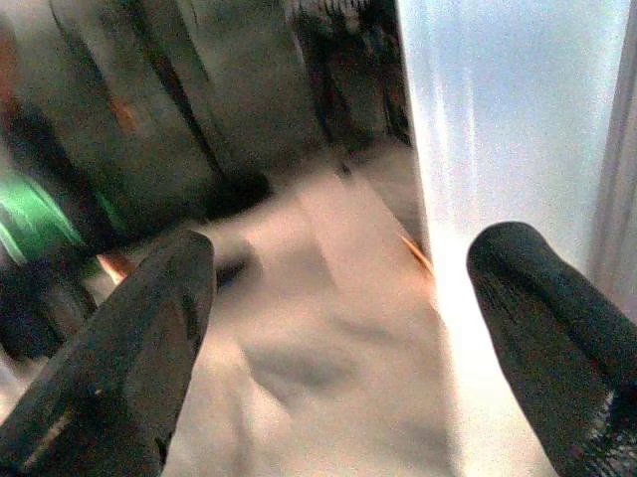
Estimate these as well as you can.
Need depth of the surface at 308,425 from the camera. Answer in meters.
0.859
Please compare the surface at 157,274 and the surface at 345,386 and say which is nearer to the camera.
surface at 157,274
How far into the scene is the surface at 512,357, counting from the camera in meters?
0.084
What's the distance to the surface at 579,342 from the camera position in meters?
0.064
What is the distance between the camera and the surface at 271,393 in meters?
0.933
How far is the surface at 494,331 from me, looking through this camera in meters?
0.092
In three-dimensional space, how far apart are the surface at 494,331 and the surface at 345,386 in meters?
0.868
